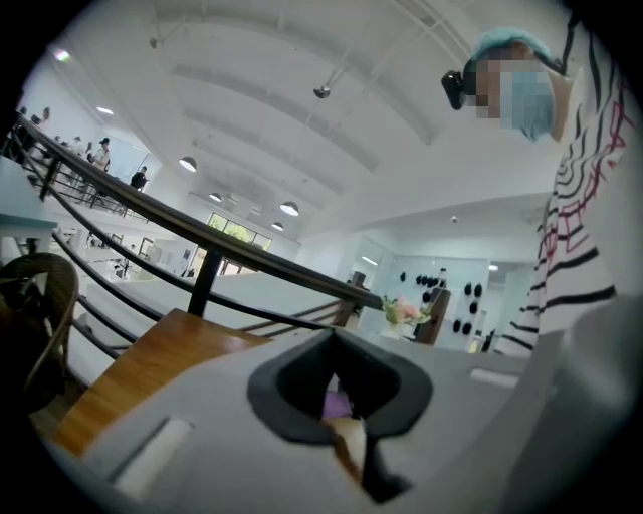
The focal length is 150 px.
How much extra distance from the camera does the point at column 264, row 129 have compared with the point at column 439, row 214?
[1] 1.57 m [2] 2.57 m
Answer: [1] 1.57 m
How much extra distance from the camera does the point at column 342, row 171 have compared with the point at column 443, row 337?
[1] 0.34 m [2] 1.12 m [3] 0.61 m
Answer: [2] 1.12 m
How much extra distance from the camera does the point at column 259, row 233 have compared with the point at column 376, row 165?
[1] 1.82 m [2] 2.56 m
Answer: [2] 2.56 m
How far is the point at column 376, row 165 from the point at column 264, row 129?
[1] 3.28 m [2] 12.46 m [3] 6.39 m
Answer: [1] 3.28 m
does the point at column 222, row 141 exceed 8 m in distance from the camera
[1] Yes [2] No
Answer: [2] No
